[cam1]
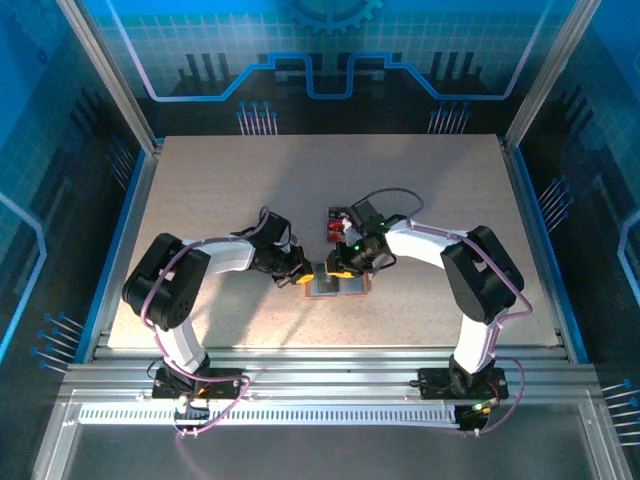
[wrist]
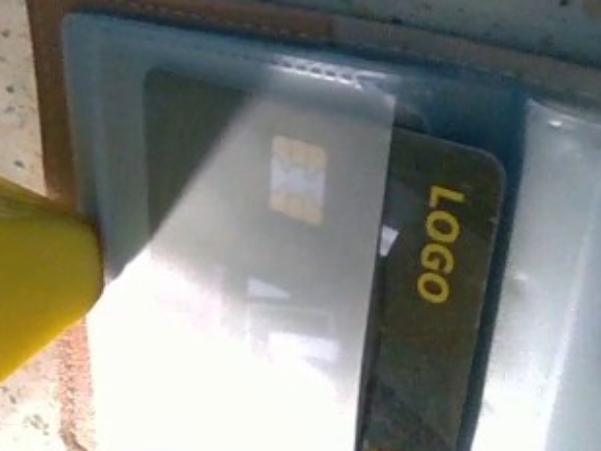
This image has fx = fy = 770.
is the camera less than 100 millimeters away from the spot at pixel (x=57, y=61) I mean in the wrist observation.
No.
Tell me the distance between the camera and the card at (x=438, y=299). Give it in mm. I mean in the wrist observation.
96
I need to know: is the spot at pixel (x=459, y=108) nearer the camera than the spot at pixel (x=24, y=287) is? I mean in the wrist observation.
Yes.
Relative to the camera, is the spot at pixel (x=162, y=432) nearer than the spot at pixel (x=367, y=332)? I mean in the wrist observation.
No.
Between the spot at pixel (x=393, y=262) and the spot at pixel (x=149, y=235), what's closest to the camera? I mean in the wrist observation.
spot at pixel (x=393, y=262)
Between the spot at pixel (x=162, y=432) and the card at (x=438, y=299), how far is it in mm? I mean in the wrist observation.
67
